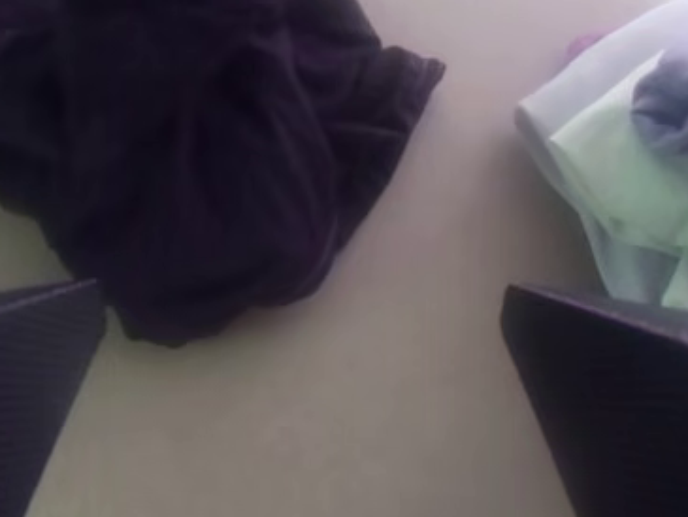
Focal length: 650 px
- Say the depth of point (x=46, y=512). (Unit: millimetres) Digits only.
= 270
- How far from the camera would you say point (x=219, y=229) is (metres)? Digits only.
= 0.264
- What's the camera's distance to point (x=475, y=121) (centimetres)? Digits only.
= 34.2
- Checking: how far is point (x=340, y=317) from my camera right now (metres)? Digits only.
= 0.310
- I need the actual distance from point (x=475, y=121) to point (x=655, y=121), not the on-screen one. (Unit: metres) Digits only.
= 0.116
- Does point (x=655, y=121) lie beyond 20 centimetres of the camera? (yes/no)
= Yes
